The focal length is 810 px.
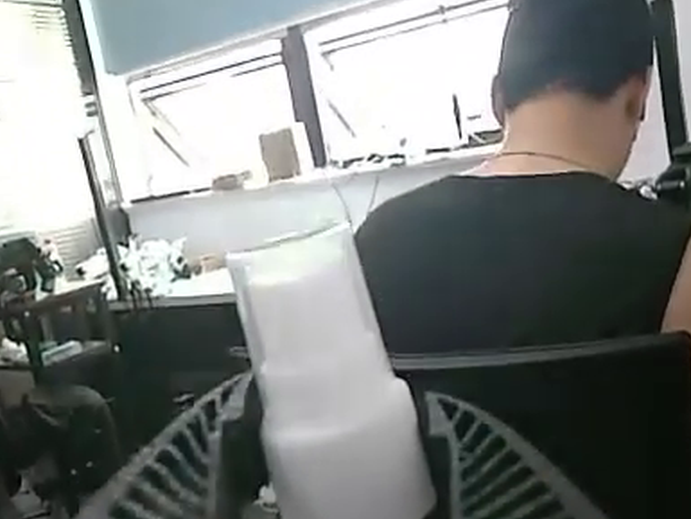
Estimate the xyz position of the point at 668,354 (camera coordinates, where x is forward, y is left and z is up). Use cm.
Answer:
(67.4, -27.6, -8.2)

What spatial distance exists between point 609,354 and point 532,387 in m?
0.074

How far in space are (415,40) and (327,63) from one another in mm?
377

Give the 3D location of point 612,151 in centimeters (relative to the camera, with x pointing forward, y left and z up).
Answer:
(89.5, -30.2, 12.2)

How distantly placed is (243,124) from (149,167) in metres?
0.589

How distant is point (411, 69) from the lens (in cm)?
273.0

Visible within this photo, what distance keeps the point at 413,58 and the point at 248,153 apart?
85.5cm

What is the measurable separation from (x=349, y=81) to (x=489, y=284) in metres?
2.188

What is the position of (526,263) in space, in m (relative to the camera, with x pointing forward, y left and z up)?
(0.796, -0.181, -0.004)

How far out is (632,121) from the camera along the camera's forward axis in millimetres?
904

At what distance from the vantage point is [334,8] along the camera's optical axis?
2.783m

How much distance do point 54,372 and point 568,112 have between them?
6.301ft

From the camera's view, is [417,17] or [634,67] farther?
[417,17]

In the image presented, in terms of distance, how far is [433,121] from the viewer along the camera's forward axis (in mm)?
2736

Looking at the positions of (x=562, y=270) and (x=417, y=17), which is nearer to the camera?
(x=562, y=270)

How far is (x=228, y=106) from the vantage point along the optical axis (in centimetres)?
324.6

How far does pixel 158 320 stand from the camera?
256.8cm

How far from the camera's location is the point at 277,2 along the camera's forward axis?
9.529ft

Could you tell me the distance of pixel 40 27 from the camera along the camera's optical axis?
359.6 centimetres

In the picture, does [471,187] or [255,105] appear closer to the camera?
[471,187]

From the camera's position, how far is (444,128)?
8.919ft
